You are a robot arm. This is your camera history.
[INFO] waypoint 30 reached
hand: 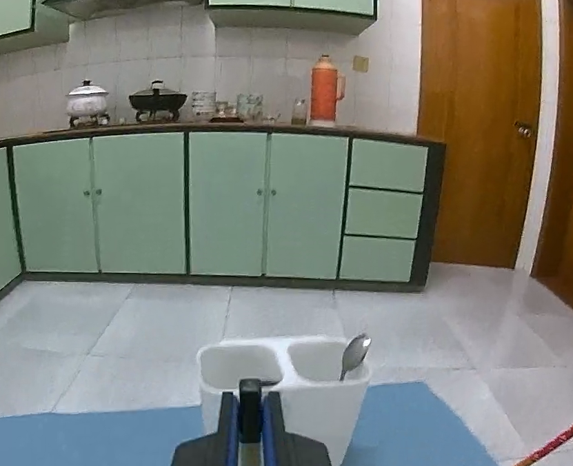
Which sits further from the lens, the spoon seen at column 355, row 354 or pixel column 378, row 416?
Pixel column 378, row 416.
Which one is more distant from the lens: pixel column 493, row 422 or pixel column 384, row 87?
Pixel column 384, row 87.
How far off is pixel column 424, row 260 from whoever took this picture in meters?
2.04m.
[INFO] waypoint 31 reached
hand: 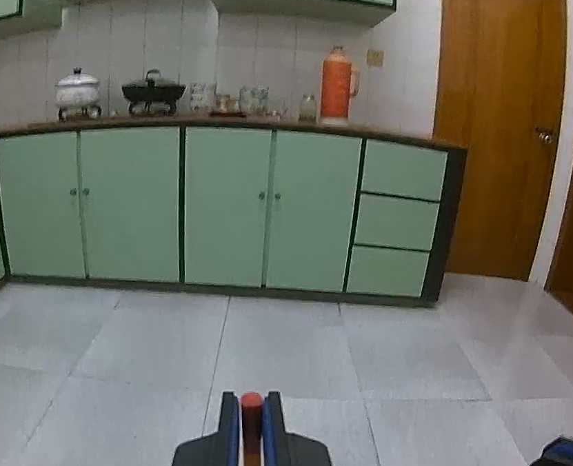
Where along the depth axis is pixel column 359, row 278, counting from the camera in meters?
1.86m.
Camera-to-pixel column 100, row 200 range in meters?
1.72m.
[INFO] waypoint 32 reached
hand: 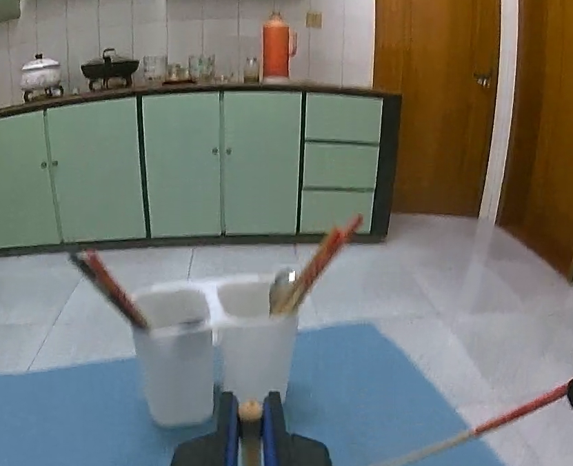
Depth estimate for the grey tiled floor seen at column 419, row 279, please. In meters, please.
1.83m.
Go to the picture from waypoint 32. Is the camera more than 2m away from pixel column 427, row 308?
No.
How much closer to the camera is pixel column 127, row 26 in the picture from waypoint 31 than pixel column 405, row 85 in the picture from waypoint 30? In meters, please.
0.35m.
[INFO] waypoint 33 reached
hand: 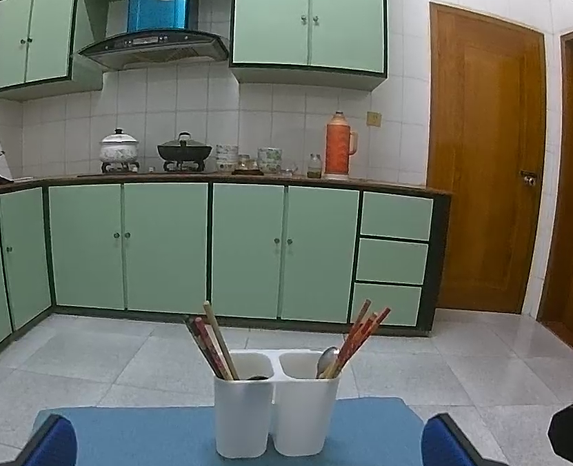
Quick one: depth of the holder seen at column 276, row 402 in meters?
0.46m.
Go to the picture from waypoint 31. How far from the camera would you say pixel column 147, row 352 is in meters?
1.39m.
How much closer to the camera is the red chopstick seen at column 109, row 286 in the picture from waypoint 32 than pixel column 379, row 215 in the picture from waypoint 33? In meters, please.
1.77m.
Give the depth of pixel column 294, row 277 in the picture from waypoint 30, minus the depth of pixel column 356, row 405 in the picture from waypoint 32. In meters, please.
1.63m.
